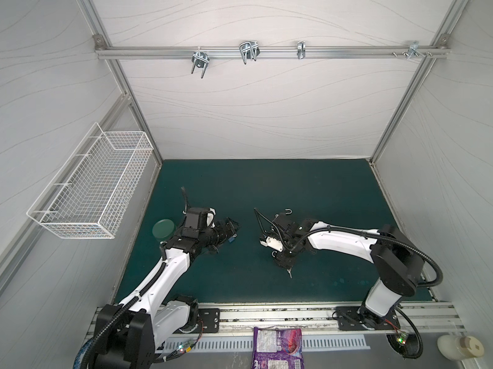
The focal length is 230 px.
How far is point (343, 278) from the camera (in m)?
0.84
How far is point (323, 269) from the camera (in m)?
0.87
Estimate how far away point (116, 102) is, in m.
0.90
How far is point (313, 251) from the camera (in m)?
0.62
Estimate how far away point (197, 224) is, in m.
0.66
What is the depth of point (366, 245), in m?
0.50
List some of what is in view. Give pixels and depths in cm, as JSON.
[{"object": "white wire basket", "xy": [90, 196], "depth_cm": 69.6}, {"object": "aluminium base rail", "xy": [240, 317], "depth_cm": 76.5}, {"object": "purple snack bag", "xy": [273, 348], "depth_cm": 68.6}, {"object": "white cable duct", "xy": [173, 347], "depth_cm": 70.7}, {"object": "metal ring clamp", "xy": [301, 53], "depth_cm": 79.9}, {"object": "aluminium top rail", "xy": [102, 53], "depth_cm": 78.2}]
